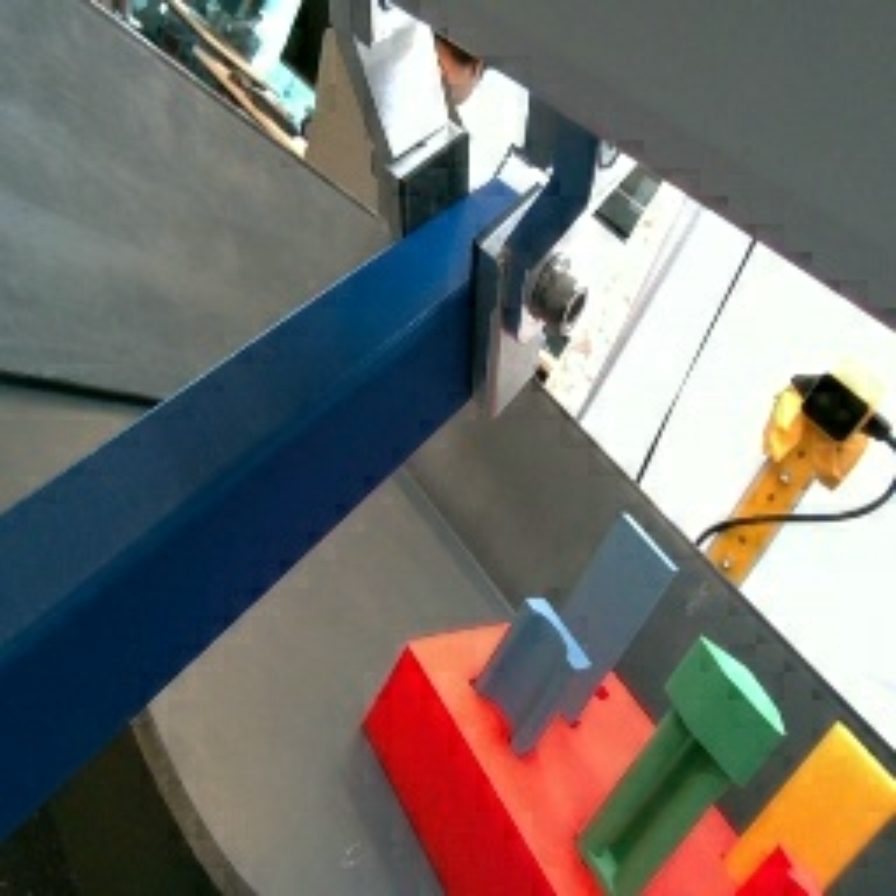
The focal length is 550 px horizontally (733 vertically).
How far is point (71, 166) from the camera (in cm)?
34.8
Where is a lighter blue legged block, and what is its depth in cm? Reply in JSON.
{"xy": [533, 673], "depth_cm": 29.8}
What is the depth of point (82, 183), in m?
0.352
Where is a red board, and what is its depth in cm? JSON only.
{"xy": [491, 820], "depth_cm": 25.9}
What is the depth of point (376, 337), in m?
0.116
